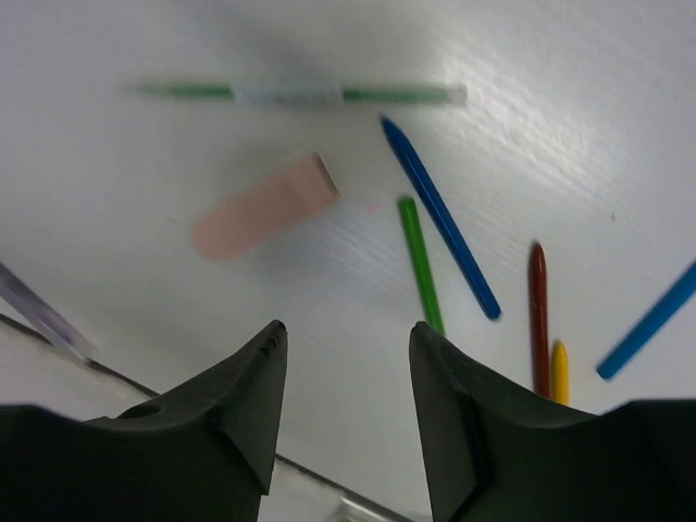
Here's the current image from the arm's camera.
Q1. How far does the camera sit from the spot at pixel (357, 454), in centimeters? Round it.
A1. The distance from the camera to the spot at pixel (357, 454) is 28 cm.

Q2. Going by depth from the camera, is the spot at pixel (284, 408) the nearer one relative to the spot at pixel (87, 25)?
A2. No.

Q3. Depth to the spot at pixel (442, 90), please. Measure in centimeters. Round it.
A3. The picture puts the spot at pixel (442, 90) at a depth of 18 cm.

Q4. What's the depth to the spot at pixel (469, 84), in centimeters? Round it.
A4. By my estimate, the spot at pixel (469, 84) is 18 cm from the camera.

Q5. The spot at pixel (560, 216) and the spot at pixel (357, 454): distance, in centimeters? Round it.
A5. In the real scene, the spot at pixel (560, 216) and the spot at pixel (357, 454) are separated by 19 cm, point to point.

Q6. How far apart, point to point, are the spot at pixel (469, 84) and the spot at pixel (284, 408), in centimeters? Round it.
A6. The distance of the spot at pixel (469, 84) from the spot at pixel (284, 408) is about 21 cm.

